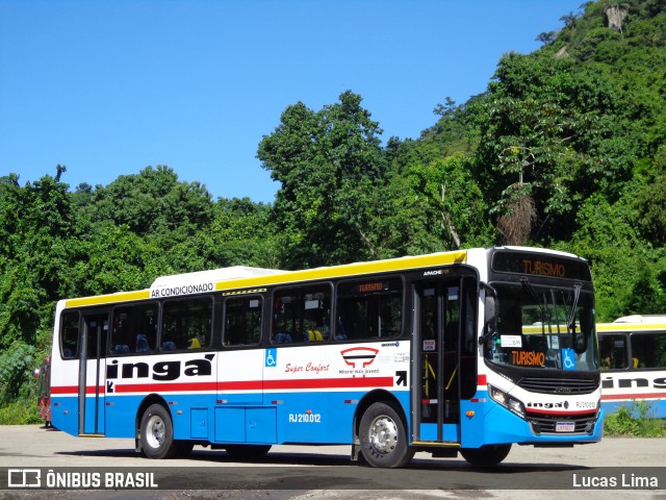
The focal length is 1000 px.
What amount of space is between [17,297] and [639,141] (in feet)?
109

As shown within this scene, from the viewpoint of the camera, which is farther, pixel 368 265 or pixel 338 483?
pixel 368 265

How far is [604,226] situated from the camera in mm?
45344

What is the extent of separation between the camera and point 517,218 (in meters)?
42.9

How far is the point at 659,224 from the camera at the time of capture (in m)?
45.9

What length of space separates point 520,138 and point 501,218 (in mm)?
3692

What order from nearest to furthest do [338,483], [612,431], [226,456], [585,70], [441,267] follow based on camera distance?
[338,483], [441,267], [226,456], [612,431], [585,70]

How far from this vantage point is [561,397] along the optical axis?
1384cm

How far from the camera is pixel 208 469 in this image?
50.4 feet

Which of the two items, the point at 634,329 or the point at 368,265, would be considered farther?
the point at 634,329

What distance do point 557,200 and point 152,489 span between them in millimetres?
34281

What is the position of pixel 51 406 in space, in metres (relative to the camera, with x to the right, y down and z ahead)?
(-5.92, 3.29, 21.11)

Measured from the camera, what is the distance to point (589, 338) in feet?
47.9

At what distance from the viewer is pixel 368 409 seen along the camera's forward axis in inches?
595

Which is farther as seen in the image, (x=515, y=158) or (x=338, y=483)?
(x=515, y=158)

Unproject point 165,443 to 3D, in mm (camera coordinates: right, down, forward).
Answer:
(-3098, 3581, 18625)

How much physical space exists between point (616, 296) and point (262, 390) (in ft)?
86.3

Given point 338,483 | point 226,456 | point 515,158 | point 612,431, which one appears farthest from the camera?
point 515,158

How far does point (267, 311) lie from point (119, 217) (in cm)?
5858

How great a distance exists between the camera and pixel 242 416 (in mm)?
17250

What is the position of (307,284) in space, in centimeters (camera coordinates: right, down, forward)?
(-42, 57, 1641)

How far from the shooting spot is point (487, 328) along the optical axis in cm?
1357

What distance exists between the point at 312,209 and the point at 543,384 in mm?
33519
